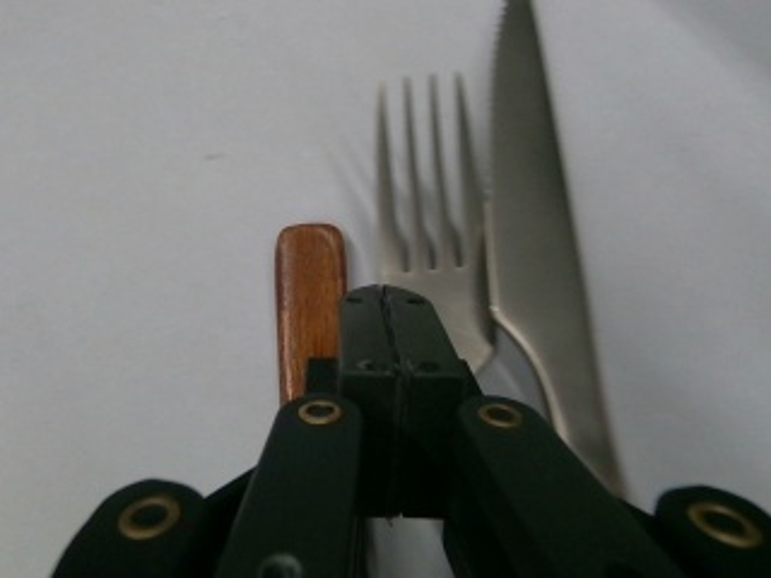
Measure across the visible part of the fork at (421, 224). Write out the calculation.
True size ≈ 2.3 cm
Edges: (379, 228), (482, 220)
Size in the image = √((482 − 379)² + (228 − 220)²) = 103 px
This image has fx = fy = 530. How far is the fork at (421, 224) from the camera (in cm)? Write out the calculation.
Depth = focal length × true size ÷ size in the image = 530 × 2.3 ÷ 103 = 11.8 cm
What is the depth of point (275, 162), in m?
0.132
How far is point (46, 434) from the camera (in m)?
0.116
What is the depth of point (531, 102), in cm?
12.5
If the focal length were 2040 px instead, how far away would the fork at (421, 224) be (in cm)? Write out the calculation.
Depth = focal length × true size ÷ size in the image = 2040 × 2.3 ÷ 103 = 45.6 cm
